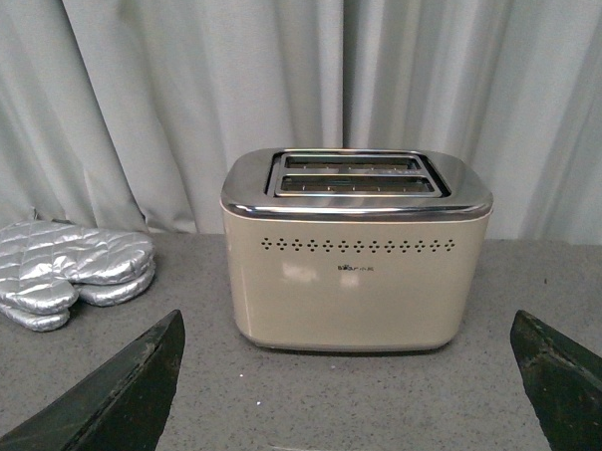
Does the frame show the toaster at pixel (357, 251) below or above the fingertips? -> above
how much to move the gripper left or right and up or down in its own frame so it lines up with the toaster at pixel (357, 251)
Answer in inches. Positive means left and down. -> (-1.4, 4.7)
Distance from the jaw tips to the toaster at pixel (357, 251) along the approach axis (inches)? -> 8.5
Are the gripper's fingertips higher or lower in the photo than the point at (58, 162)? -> lower
